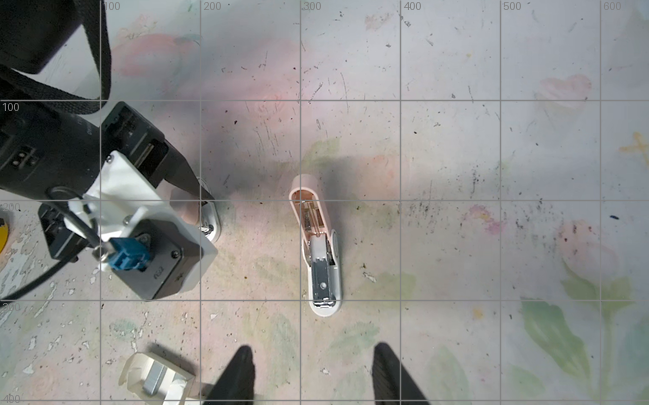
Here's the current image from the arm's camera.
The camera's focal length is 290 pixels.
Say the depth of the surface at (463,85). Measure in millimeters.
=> 281
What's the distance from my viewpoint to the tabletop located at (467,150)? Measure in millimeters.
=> 262
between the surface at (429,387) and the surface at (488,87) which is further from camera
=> surface at (488,87)
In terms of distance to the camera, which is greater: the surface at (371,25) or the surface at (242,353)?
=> surface at (371,25)
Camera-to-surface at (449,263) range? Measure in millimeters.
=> 238
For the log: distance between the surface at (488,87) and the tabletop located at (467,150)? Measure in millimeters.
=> 65
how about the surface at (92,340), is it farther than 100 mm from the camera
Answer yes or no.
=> yes
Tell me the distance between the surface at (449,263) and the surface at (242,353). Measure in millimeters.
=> 194
